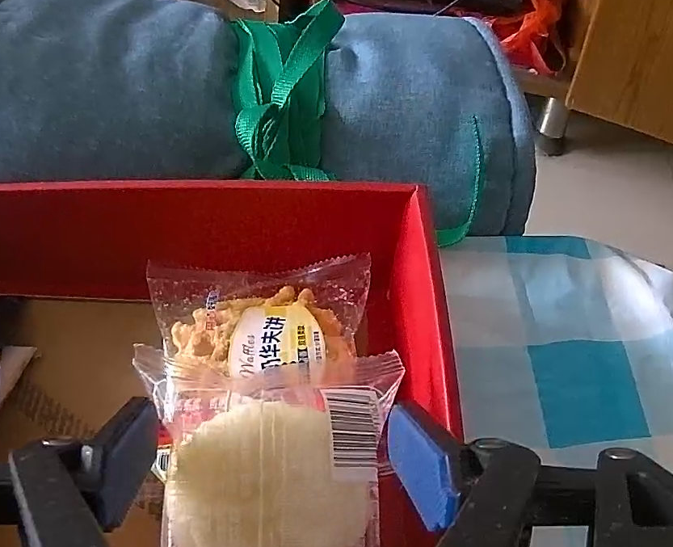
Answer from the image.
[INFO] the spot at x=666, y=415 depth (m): 0.256
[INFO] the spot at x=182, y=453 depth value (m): 0.160
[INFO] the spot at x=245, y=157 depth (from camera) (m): 0.306
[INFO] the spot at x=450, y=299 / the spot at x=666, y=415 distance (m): 0.125
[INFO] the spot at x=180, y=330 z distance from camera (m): 0.246
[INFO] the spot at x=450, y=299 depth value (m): 0.296
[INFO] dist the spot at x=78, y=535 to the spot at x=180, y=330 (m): 0.185
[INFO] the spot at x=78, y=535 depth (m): 0.065
